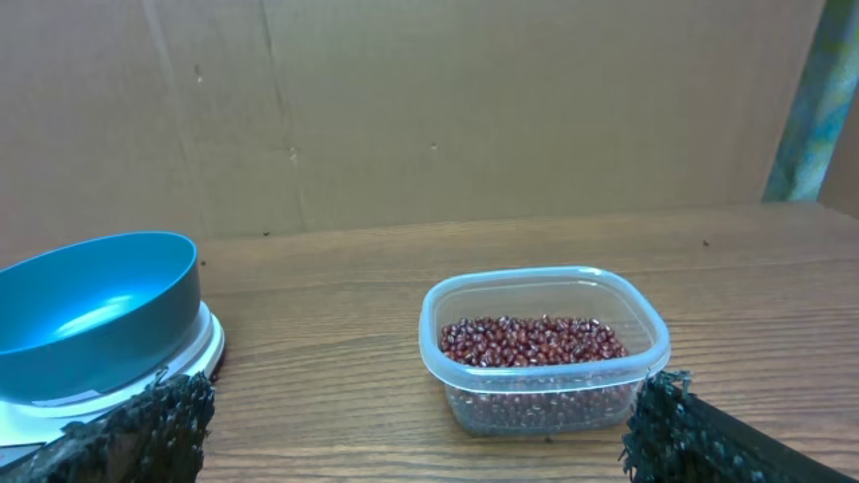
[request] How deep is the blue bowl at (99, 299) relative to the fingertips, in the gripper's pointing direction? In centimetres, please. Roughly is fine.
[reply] I'd say 26 centimeters.
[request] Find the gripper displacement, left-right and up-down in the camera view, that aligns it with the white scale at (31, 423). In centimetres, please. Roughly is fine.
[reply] Go 28 centimeters left and 17 centimeters down.
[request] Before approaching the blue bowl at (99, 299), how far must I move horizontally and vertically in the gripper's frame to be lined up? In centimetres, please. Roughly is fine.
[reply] It's 30 centimeters left and 14 centimeters down in the gripper's frame.
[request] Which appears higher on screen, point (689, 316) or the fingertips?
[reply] In the photo, point (689, 316) appears higher than the fingertips.
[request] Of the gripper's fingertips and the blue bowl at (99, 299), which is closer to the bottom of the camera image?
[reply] The gripper's fingertips are nearer the bottom of the camera image than the blue bowl at (99, 299).
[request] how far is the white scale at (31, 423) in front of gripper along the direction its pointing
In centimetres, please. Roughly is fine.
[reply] About 15 centimeters.
